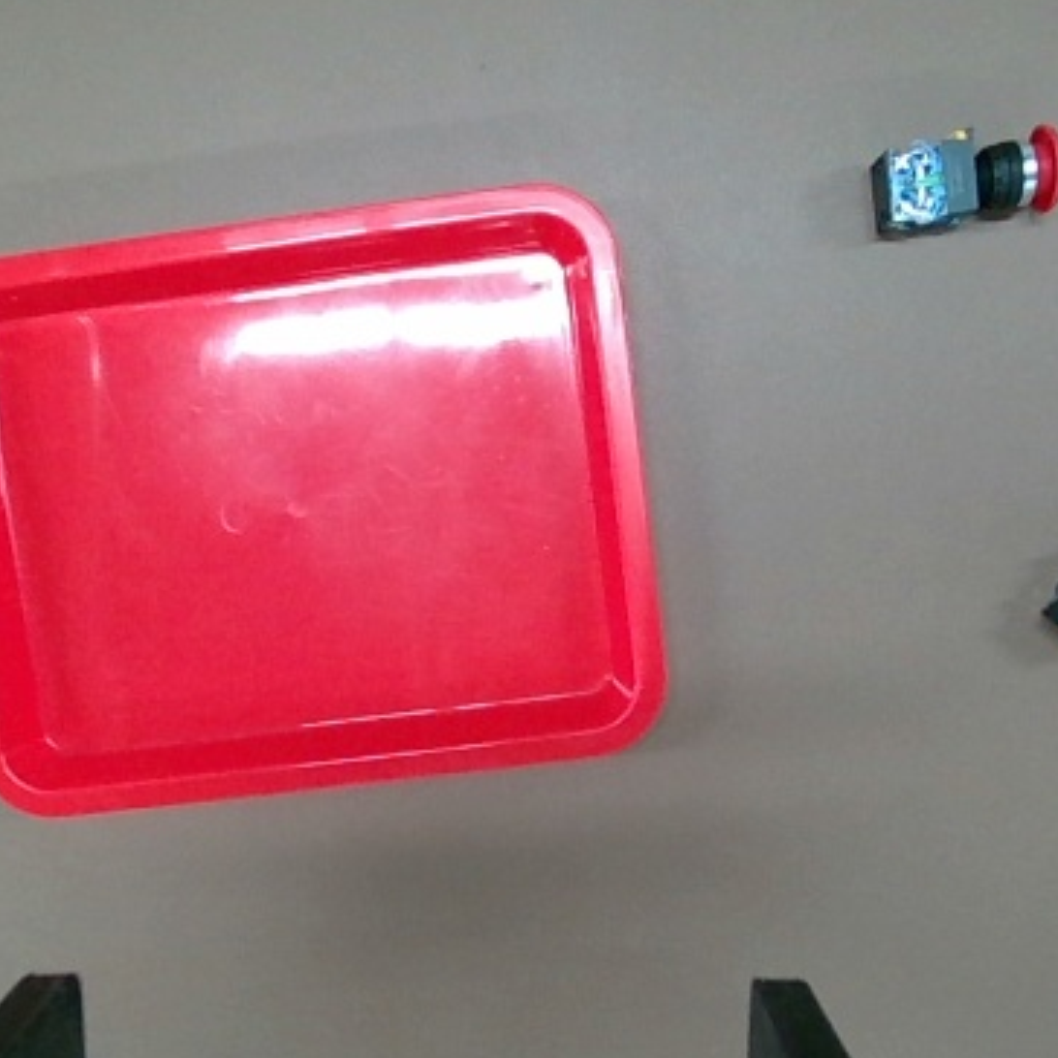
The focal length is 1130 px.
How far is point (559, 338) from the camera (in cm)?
53.9
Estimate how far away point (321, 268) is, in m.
0.535
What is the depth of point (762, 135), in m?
0.528
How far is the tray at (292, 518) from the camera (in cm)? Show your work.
Physical span ≈ 26.3 cm
Opposite edges: (251, 226), (320, 783)
Apparent span = √((320 - 251)² + (783 - 226)²) = 561 px
Depth = focal length × physical span / apparent span = 1130 × 26.3 / 561 = 53.0 cm
